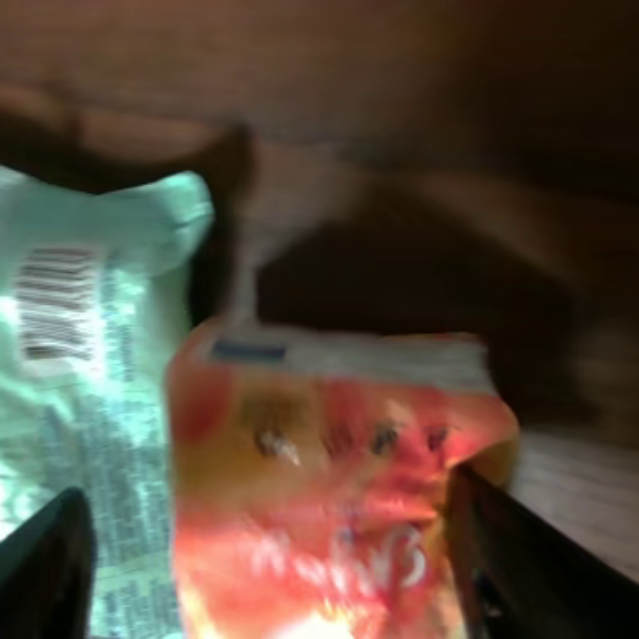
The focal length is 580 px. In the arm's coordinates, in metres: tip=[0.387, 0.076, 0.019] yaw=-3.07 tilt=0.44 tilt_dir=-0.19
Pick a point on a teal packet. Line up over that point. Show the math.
Teal packet: pixel (34, 268)
Where the gripper would land: (254, 528)
Error right in the image ≈ -0.044 m
Error up in the image ≈ 0.039 m
Image right, in the arm's axes = (cos(yaw), sin(yaw)) = (cos(-3.07), sin(-3.07)) = (-0.997, -0.072)
Image up, in the arm's axes = (-sin(yaw), cos(yaw)) = (0.072, -0.997)
Move = error right × image right + error up × image up = -0.044 × (-0.997, -0.072) + 0.039 × (0.072, -0.997) = (0.047, -0.036) m
Goal = tip + move = (0.387, 0.076) + (0.047, -0.036) = (0.434, 0.040) m
Distance to move = √(0.047² + (-0.036)²) = 0.059 m
Already lined up (within 0.02 m)? 0.059 ≥ 0.02, so no
